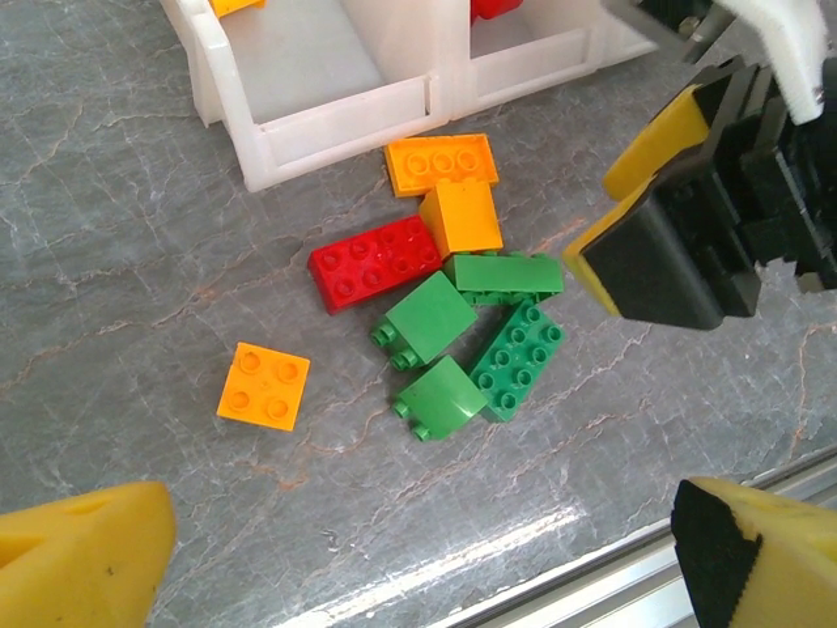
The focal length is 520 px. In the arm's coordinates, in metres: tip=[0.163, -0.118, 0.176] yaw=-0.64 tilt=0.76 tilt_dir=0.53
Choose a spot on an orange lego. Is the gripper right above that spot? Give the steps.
Orange lego: at (266, 380)
Spot straight below the gripper: (302, 465)
Error right in the picture ≈ -0.021 m
Error up in the picture ≈ 0.037 m
Picture right, in the arm's axes = (cos(yaw), sin(yaw)) = (cos(-0.64), sin(-0.64)) = (0.802, -0.597)
Picture up, in the arm's axes = (-sin(yaw), cos(yaw)) = (0.597, 0.802)
Move = error right × picture right + error up × picture up = -0.021 × (0.802, -0.597) + 0.037 × (0.597, 0.802) = (0.005, 0.042) m
New position = tip + move = (0.163, -0.118) + (0.005, 0.042) = (0.168, -0.076) m
Distance to move = √(0.005² + 0.042²) = 0.042 m
Lined up (within 0.02 m)? 0.042 ≥ 0.02, so no
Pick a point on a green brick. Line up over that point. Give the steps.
Green brick: at (432, 317)
Spot straight below the gripper: (302, 465)
Error right in the picture ≈ 0.056 m
Error up in the picture ≈ 0.070 m
Picture right, in the arm's axes = (cos(yaw), sin(yaw)) = (cos(-0.64), sin(-0.64)) = (0.802, -0.597)
Picture up, in the arm's axes = (-sin(yaw), cos(yaw)) = (0.597, 0.802)
Move = error right × picture right + error up × picture up = 0.056 × (0.802, -0.597) + 0.070 × (0.597, 0.802) = (0.087, 0.023) m
New position = tip + move = (0.163, -0.118) + (0.087, 0.023) = (0.250, -0.095) m
Distance to move = √(0.087² + 0.023²) = 0.090 m
Already lined up (within 0.02 m)? 0.090 ≥ 0.02, so no
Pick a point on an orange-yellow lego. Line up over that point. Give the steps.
Orange-yellow lego: at (458, 212)
Spot straight below the gripper: (302, 465)
Error right in the picture ≈ 0.073 m
Error up in the picture ≈ 0.128 m
Picture right, in the arm's axes = (cos(yaw), sin(yaw)) = (cos(-0.64), sin(-0.64)) = (0.802, -0.597)
Picture up, in the arm's axes = (-sin(yaw), cos(yaw)) = (0.597, 0.802)
Move = error right × picture right + error up × picture up = 0.073 × (0.802, -0.597) + 0.128 × (0.597, 0.802) = (0.135, 0.059) m
New position = tip + move = (0.163, -0.118) + (0.135, 0.059) = (0.298, -0.059) m
Distance to move = √(0.135² + 0.059²) = 0.147 m
Already lined up (within 0.02 m)? 0.147 ≥ 0.02, so no
